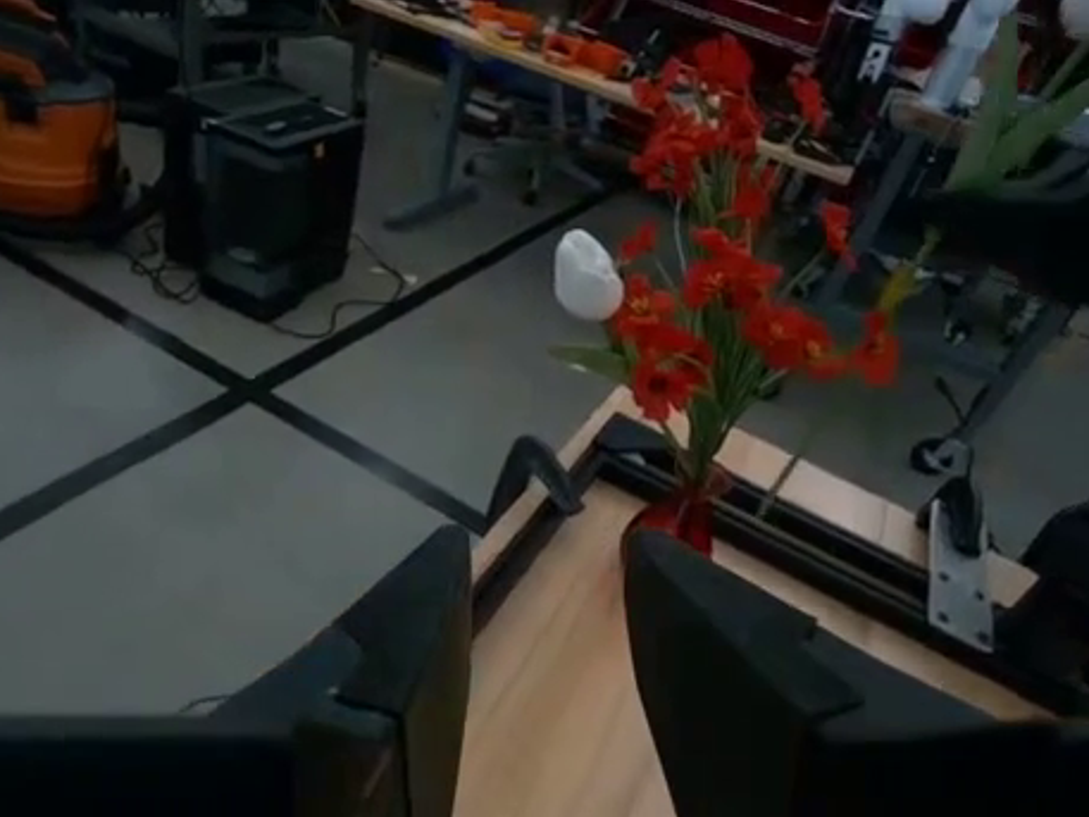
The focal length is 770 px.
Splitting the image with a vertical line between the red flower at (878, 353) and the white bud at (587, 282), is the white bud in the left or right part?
left
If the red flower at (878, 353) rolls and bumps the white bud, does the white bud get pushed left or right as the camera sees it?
left
